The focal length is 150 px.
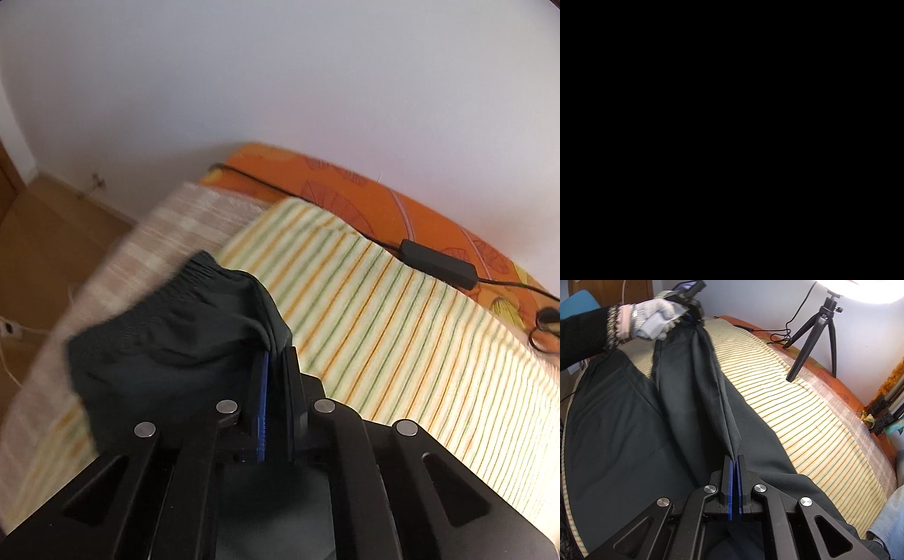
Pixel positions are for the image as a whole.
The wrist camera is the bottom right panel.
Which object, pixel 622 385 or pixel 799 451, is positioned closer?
pixel 799 451

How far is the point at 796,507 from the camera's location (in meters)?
0.064

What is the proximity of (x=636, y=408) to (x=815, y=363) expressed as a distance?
432mm

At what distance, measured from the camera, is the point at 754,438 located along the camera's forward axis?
187 mm

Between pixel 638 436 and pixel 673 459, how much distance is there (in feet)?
0.225

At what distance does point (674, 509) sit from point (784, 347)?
421 millimetres

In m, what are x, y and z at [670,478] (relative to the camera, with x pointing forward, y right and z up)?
(0.156, -0.072, -0.069)

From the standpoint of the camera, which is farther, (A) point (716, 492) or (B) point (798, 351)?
(B) point (798, 351)

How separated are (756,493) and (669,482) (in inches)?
4.81

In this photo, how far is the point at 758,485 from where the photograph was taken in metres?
0.079

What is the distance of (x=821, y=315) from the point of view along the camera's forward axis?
0.207m

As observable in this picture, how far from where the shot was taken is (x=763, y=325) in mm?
432

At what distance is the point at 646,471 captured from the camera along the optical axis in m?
0.158

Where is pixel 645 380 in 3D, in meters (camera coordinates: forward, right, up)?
(0.251, -0.170, 0.079)

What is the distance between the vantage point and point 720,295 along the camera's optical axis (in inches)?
19.24

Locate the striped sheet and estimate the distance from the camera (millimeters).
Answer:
[803, 404], 240 millimeters

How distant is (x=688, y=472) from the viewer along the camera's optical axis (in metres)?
0.163

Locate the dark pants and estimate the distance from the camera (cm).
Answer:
[617, 418], 19.9 cm

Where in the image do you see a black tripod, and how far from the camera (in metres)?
(812, 341), 0.233 metres

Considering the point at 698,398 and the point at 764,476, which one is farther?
the point at 698,398
